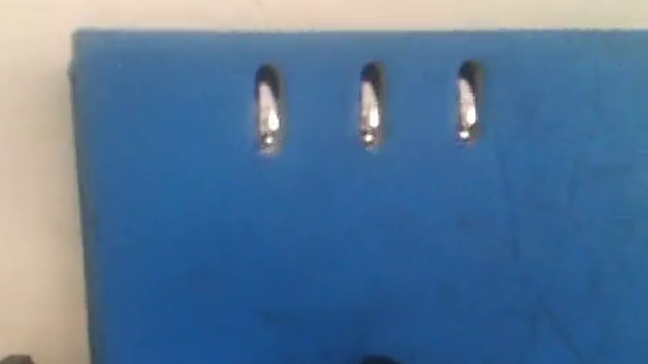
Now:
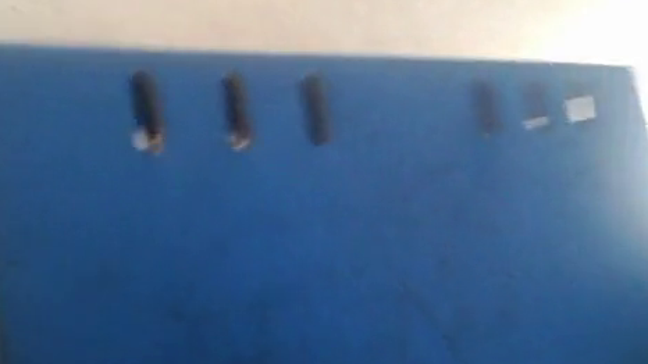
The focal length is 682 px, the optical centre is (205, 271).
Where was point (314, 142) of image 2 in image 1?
moved
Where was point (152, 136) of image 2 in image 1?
moved
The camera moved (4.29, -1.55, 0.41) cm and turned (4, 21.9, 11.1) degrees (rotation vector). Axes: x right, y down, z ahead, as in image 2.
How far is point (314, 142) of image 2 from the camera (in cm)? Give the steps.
In image 1: it moved, so can't triangulate
Depth by eye ≈ 15.4 cm
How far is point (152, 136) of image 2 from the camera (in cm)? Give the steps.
In image 1: it moved, so can't triangulate
Depth by eye ≈ 13.7 cm
